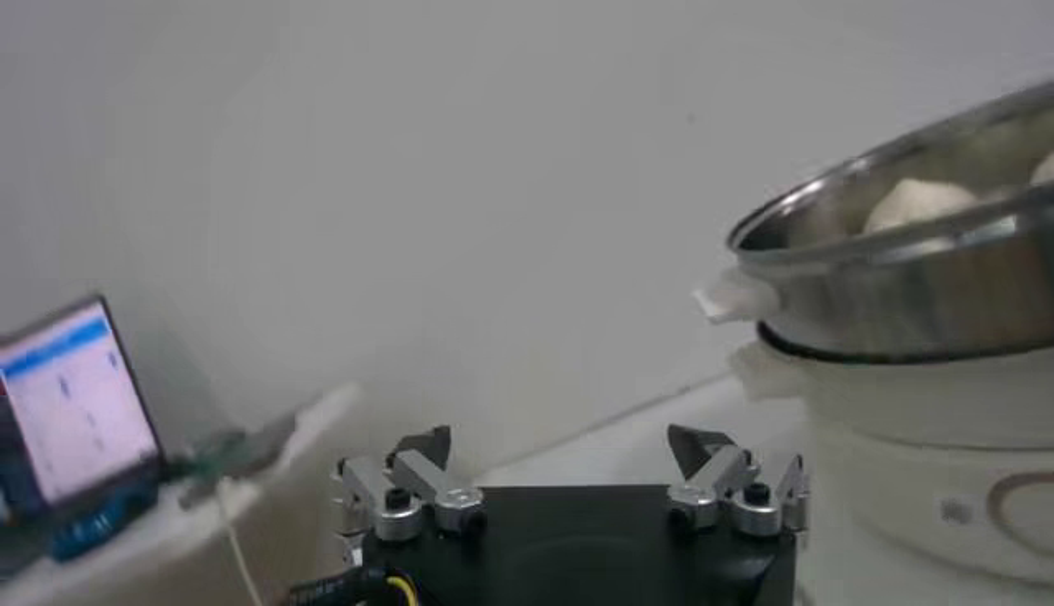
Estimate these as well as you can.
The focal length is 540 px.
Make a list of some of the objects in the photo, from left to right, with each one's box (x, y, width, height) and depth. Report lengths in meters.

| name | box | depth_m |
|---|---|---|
| black laptop | [0, 295, 161, 286] | 0.714 |
| metal steamer pot | [697, 82, 357, 282] | 0.241 |
| white electric cooker | [697, 82, 357, 503] | 0.262 |

